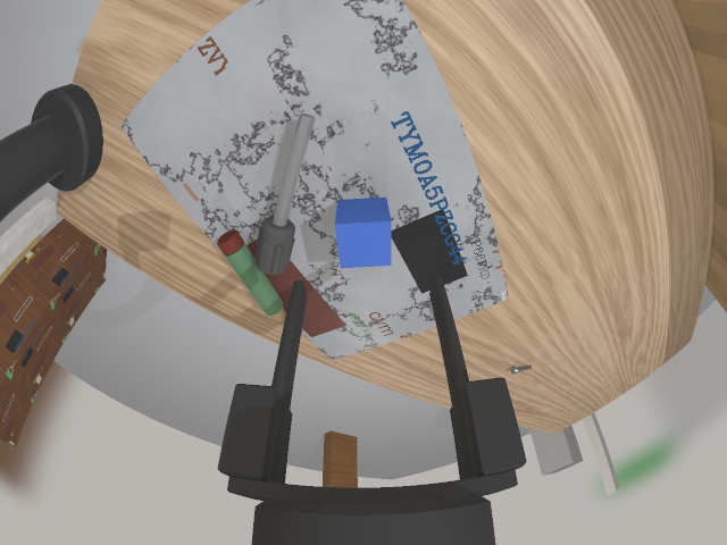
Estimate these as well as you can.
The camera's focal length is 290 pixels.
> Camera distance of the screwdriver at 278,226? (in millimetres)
It's 183 millimetres away.
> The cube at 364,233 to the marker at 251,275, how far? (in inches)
Around 3.9 inches, point to point.
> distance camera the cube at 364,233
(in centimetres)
Around 17.0 centimetres.
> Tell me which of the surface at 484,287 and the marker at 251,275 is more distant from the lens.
My answer is the surface at 484,287.
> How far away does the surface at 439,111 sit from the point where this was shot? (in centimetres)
15.3 centimetres, roughly.
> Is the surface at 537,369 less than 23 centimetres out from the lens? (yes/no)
No.
